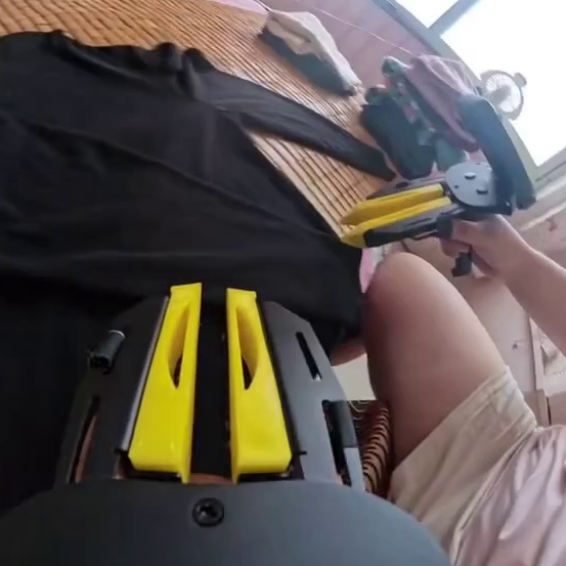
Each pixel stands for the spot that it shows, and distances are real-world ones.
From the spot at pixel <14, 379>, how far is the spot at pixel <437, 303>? Approximately 21.1 inches.
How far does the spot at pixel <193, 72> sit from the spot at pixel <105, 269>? Approximately 15.1 inches.
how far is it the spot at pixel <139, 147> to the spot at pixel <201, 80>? Approximately 9.0 inches.
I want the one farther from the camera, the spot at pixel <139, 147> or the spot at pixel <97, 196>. The spot at pixel <139, 147>.
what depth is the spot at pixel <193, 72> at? Approximately 15.3 inches.
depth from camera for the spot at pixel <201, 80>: Approximately 16.0 inches.
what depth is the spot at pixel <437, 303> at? Approximately 17.4 inches.
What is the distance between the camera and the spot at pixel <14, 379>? Approximately 5.5 inches.
